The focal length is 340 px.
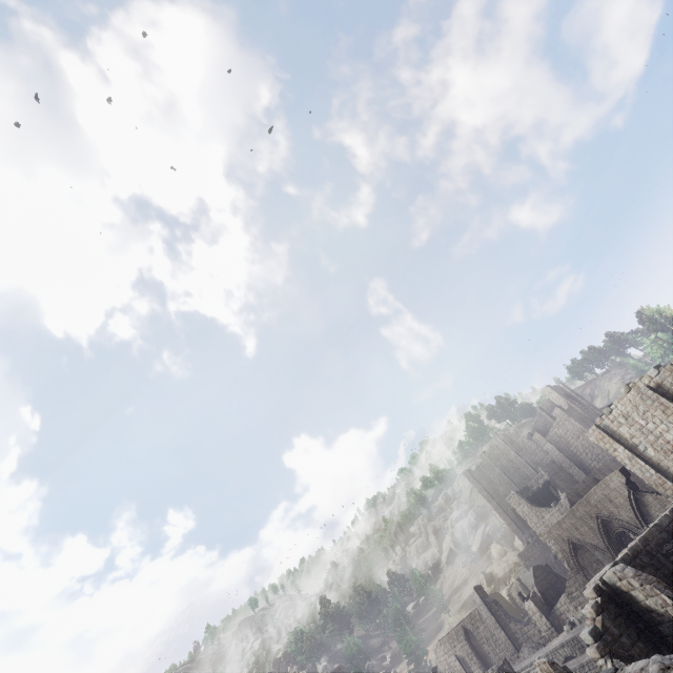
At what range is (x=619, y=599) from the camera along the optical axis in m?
17.1

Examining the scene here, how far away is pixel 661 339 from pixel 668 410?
134ft

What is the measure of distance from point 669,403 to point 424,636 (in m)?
89.2

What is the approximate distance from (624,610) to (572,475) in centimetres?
3534

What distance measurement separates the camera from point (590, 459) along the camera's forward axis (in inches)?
1769

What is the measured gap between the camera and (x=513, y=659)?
33.2m

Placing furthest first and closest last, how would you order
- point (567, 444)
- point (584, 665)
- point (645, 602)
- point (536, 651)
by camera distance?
1. point (567, 444)
2. point (536, 651)
3. point (584, 665)
4. point (645, 602)

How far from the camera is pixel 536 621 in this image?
103 ft

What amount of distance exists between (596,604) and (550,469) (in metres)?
30.1

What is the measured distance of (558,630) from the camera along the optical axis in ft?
99.5

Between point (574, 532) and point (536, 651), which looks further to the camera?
point (536, 651)

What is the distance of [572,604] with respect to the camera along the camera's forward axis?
29.5 m

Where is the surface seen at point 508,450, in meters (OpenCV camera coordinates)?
(27.27, 18.10, 53.38)

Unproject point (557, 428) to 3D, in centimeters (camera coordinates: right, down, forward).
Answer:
(3162, 1314, 4806)

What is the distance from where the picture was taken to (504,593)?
60.7 meters

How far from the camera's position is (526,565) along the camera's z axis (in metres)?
48.0

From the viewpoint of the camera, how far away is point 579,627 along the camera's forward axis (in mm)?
27297

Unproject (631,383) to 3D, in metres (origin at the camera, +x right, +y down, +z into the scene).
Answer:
(20.07, 3.18, 22.89)

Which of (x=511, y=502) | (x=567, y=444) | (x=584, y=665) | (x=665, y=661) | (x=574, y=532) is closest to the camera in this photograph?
(x=665, y=661)

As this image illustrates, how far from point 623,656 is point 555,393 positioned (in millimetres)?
42420

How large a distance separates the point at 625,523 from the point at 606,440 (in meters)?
6.65

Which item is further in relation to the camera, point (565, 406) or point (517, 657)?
point (565, 406)

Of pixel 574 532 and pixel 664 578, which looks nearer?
pixel 664 578
